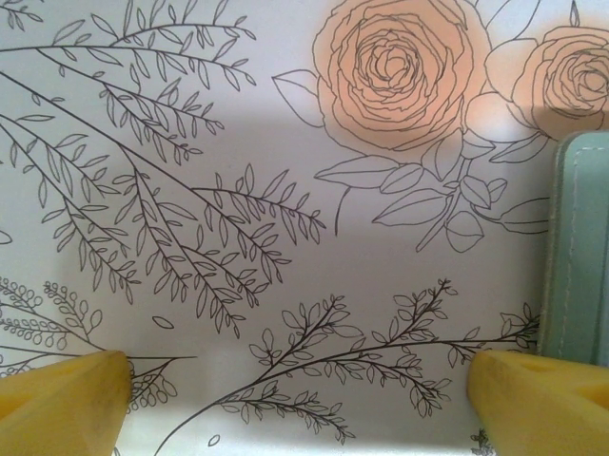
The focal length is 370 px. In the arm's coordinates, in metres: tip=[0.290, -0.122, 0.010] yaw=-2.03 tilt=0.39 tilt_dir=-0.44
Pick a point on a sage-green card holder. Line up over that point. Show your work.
Sage-green card holder: at (576, 294)
Where the gripper would land: (314, 364)
Error right in the image: about 0.061 m
Error up in the image: about 0.019 m
Image right, in the arm's axes = (cos(yaw), sin(yaw)) = (cos(-2.03), sin(-2.03)) = (-0.443, -0.896)
Image up, in the arm's axes = (-sin(yaw), cos(yaw)) = (0.896, -0.443)
Move = error right * image right + error up * image up = 0.061 * (-0.443, -0.896) + 0.019 * (0.896, -0.443) = (-0.010, -0.063) m
New position = tip + move = (0.290, -0.122) + (-0.010, -0.063) = (0.280, -0.185) m
Length of the move = sqrt((-0.010)^2 + (-0.063)^2) = 0.064 m
Lined up before moving (within 0.02 m)? 0.064 >= 0.02, so no
